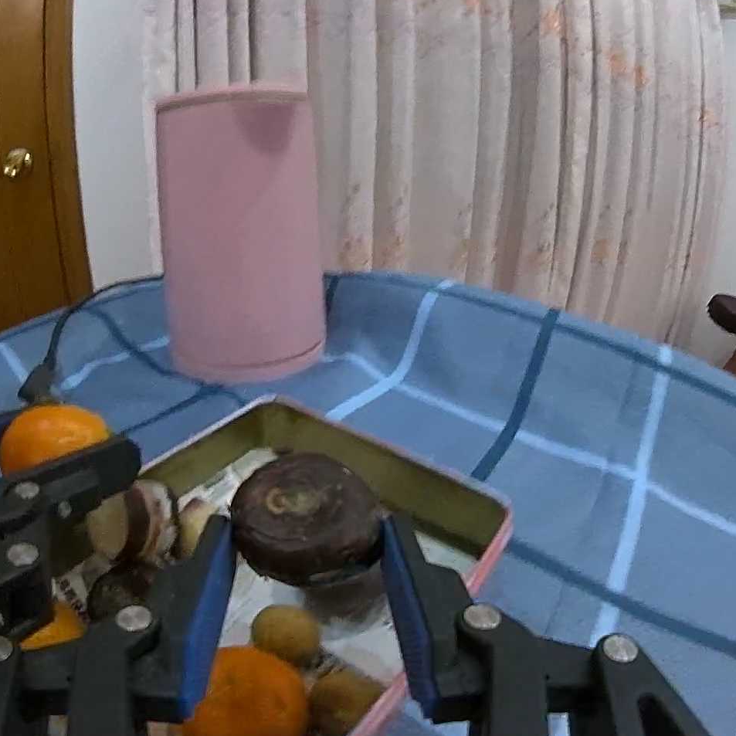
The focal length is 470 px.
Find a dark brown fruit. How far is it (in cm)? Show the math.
Position in the image: (307, 517)
Edges: (233, 529), (379, 507)
Size in the image = √((379 - 233)² + (529 - 507)²) = 148 px
Real size ≈ 3.6 cm
Depth = focal length × real size / size in the image = 470 × 3.6 / 148 = 11.4 cm
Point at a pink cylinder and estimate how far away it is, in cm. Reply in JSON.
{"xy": [239, 171], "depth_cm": 29.2}
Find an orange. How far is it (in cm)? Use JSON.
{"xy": [45, 433], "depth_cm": 13.4}
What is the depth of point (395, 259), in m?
1.127
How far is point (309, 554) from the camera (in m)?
0.105
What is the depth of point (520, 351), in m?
0.343
